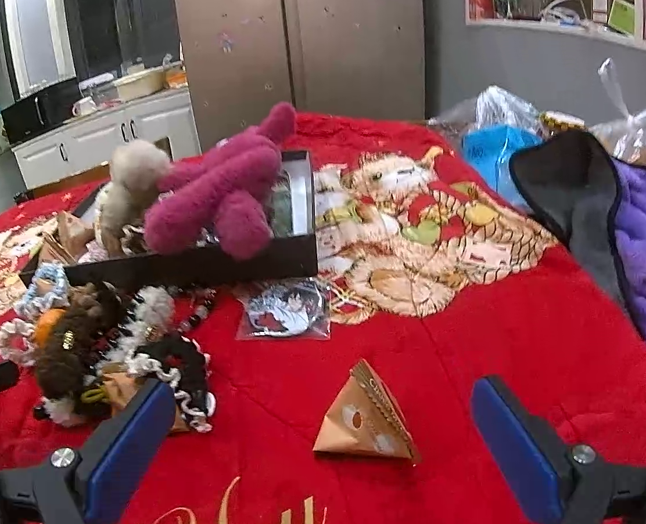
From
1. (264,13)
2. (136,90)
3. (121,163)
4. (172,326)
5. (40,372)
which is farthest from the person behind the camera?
(136,90)

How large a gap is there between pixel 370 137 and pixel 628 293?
1.468 feet

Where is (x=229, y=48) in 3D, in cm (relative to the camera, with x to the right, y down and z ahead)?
(-34.0, -78.1, 110.1)

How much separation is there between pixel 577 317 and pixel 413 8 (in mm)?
1291

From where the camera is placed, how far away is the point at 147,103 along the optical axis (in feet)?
5.053

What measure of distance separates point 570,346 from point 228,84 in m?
1.333

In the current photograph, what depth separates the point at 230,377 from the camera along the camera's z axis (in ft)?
0.697

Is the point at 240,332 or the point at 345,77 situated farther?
the point at 345,77

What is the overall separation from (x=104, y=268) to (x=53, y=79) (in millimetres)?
2413

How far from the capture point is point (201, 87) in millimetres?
1181

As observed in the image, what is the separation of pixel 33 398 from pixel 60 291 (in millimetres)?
97

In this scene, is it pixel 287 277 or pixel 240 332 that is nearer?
pixel 240 332

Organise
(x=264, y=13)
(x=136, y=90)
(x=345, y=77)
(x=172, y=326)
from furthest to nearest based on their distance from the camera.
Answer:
(x=136, y=90)
(x=345, y=77)
(x=264, y=13)
(x=172, y=326)

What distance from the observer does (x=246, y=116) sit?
126.8cm

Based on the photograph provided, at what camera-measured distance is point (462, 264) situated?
0.282 m

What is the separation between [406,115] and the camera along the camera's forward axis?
1.296 m

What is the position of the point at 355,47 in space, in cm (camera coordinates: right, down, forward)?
(11.9, -78.7, 113.3)

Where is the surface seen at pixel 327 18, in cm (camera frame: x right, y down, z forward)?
(1.7, -87.3, 106.4)

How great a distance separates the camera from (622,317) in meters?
0.206

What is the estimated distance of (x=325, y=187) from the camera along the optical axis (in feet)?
1.391

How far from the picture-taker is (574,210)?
0.924ft

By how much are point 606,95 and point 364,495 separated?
0.719 metres

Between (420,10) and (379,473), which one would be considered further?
(420,10)
